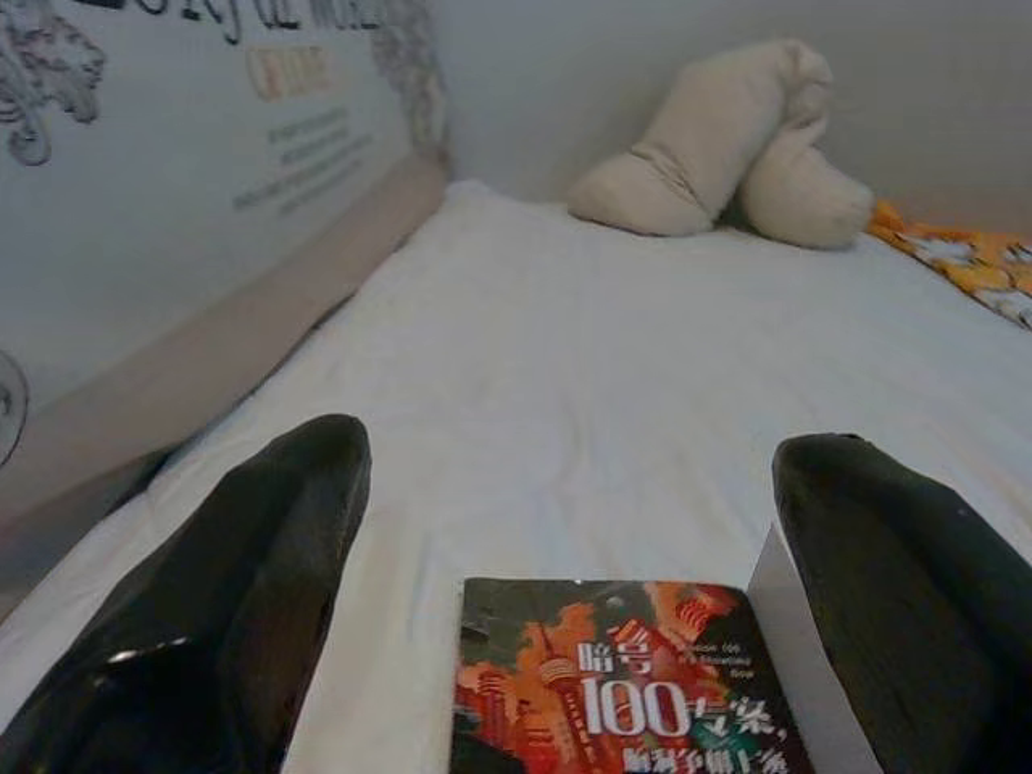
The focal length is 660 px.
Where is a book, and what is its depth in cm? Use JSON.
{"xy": [586, 676], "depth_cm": 29.4}
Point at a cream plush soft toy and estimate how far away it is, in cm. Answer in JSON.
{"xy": [744, 116], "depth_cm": 96.3}
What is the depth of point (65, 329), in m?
0.34
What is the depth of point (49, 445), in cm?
32.7
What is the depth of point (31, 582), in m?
0.32
